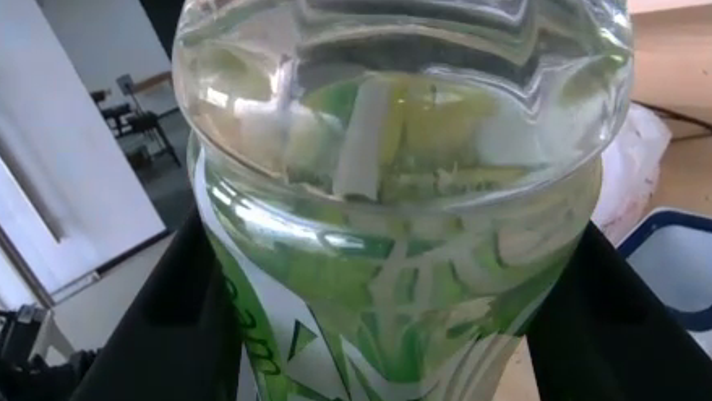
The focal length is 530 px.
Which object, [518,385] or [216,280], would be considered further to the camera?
[518,385]

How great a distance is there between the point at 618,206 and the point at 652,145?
7.5 cm

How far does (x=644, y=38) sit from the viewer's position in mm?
665

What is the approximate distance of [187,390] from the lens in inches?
2.75

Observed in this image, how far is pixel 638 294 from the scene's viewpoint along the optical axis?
0.282 feet

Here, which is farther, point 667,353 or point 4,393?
point 4,393

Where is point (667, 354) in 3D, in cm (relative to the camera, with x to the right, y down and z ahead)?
(4.3, 2.1, 7.6)

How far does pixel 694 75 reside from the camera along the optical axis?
0.633 meters

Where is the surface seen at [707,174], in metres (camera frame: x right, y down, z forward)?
(0.346, -0.026, 0.529)

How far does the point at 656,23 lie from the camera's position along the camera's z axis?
641 millimetres

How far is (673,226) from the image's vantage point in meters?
0.377

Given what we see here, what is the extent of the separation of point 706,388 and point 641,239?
1.144 ft

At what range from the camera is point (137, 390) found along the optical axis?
0.226 feet

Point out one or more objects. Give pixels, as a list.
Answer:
- bottle (409, 86)

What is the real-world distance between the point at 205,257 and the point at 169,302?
11 mm

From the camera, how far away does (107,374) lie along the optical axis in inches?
2.78

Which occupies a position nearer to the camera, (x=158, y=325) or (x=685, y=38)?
(x=158, y=325)
